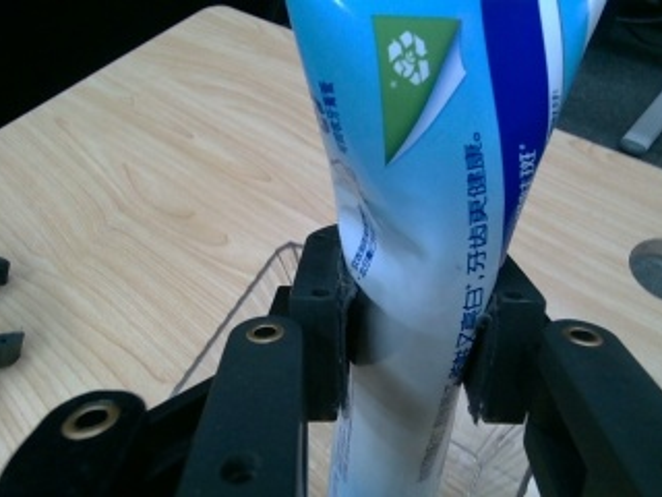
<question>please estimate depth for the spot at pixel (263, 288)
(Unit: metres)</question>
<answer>0.305 metres</answer>
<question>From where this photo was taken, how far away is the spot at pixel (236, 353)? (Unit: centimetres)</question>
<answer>6.9 centimetres</answer>
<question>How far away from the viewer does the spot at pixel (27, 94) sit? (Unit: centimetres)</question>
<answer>63.3 centimetres</answer>
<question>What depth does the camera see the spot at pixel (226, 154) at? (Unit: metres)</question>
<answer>0.386 metres</answer>
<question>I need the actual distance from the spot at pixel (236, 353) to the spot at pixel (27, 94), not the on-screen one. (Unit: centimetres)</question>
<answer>72.4 centimetres</answer>
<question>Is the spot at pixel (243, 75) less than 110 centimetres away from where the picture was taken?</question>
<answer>Yes</answer>
